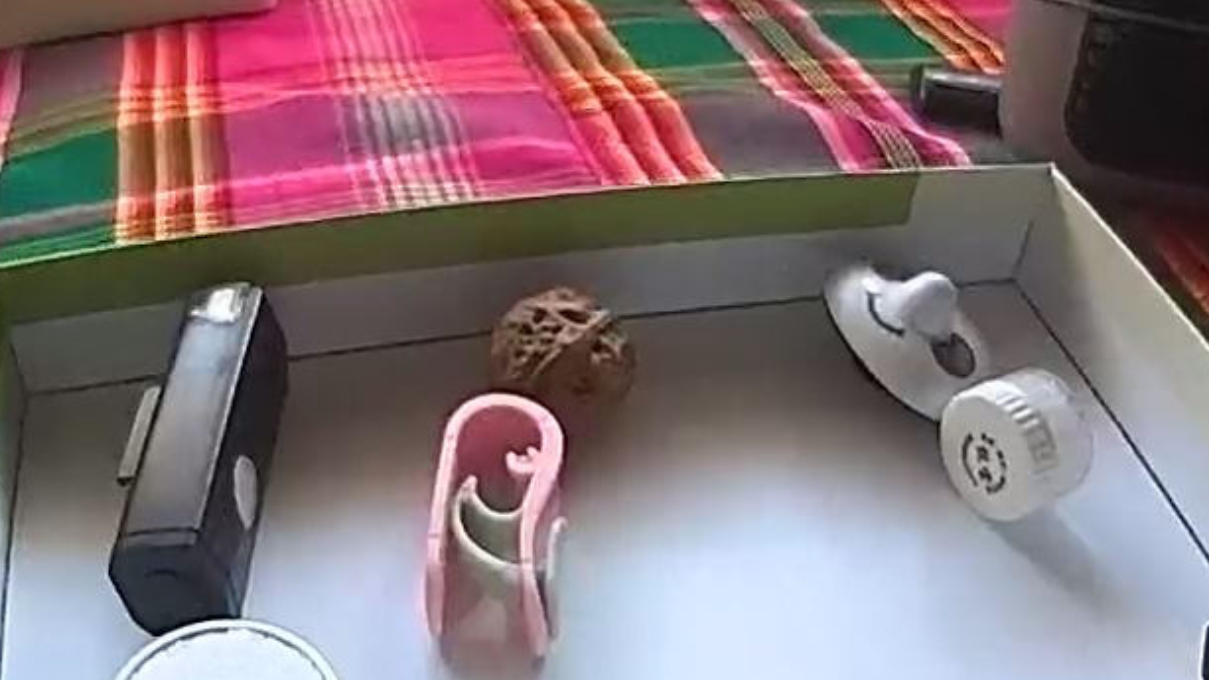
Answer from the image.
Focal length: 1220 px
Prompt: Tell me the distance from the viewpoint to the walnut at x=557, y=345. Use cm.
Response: 22.4 cm

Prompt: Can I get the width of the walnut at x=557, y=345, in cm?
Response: 2.6 cm

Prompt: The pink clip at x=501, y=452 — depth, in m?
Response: 0.222 m

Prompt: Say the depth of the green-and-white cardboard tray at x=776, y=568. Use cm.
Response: 22.0 cm

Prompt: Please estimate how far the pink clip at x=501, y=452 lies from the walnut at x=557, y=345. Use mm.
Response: 22 mm

